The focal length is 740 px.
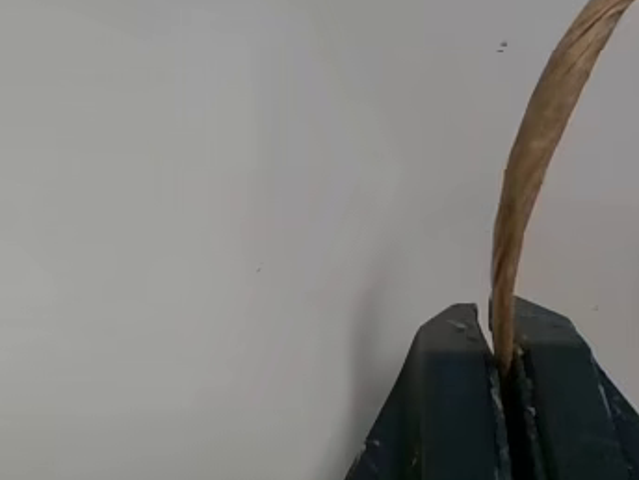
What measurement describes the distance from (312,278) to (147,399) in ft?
0.100

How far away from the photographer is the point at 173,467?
0.089 metres

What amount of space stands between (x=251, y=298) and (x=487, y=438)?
4.7 centimetres

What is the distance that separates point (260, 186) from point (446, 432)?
60mm

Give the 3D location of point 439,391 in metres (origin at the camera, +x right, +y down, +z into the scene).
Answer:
(0.012, 0.015, 0.070)

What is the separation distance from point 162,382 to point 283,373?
1.6cm

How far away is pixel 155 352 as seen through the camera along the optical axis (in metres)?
0.096

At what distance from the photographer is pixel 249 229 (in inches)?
4.37

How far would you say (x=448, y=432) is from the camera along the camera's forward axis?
0.217 ft

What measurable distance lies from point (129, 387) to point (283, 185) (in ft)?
0.133

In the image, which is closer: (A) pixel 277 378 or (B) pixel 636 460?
(B) pixel 636 460

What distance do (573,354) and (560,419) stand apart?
1.1cm

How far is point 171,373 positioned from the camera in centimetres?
9.5

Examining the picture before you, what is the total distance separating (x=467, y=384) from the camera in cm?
7.1

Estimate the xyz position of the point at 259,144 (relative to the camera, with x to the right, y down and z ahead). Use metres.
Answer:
(-0.009, -0.015, 0.120)

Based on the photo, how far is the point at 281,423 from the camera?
0.097 meters

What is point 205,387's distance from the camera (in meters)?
0.096

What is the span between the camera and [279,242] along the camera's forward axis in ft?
0.366

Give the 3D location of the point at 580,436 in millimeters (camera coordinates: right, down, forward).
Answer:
(24, 18, 65)
